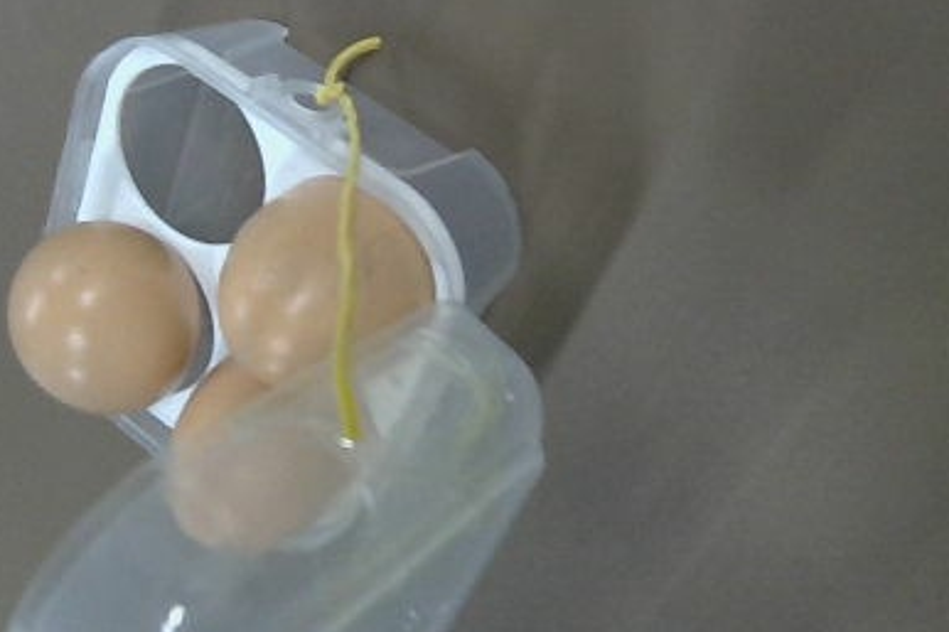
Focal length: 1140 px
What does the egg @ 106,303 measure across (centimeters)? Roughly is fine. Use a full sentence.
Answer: Side to side, the width of the egg @ 106,303 is about 4 cm.
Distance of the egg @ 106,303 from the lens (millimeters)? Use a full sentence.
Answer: The camera is separated from the egg @ 106,303 by 247 mm.
